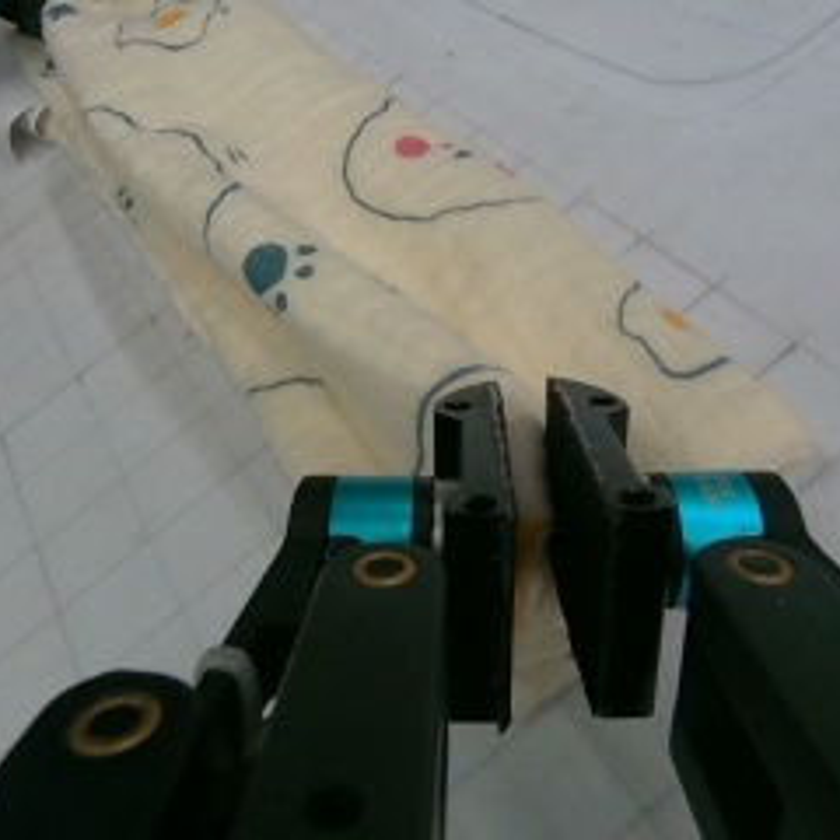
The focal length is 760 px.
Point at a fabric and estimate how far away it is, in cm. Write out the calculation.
Position in the image: (302, 264)
Edges: (257, 403), (498, 165)
Size in pixels = √((498 − 257)² + (403 − 165)²) = 339 px
Actual size ≈ 7.5 cm
Distance = focal length × actual size / size in pixels = 760 × 7.5 / 339 = 16.8 cm
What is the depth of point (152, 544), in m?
0.157
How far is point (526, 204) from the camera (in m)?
0.162
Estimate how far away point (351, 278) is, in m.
0.154
